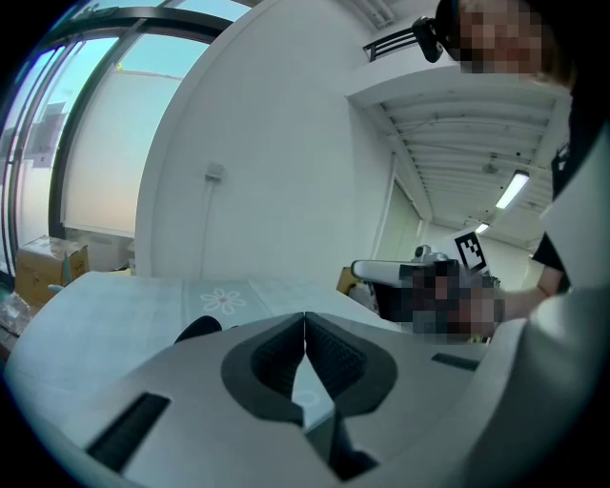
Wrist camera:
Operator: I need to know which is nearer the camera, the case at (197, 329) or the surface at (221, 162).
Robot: the case at (197, 329)
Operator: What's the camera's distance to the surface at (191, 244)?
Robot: 65.6 centimetres
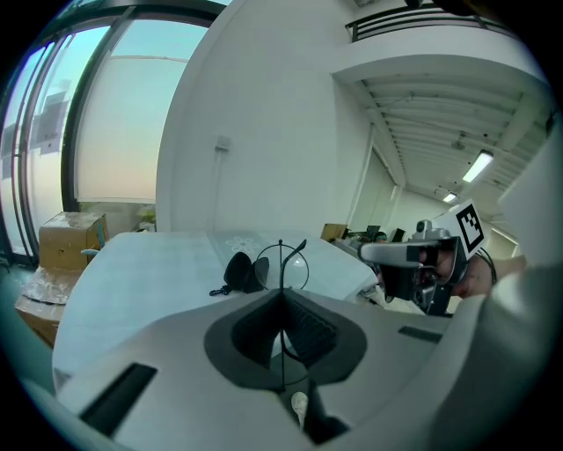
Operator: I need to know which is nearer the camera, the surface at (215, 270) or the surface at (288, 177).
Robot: the surface at (215, 270)
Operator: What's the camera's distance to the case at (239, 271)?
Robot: 38.4 centimetres
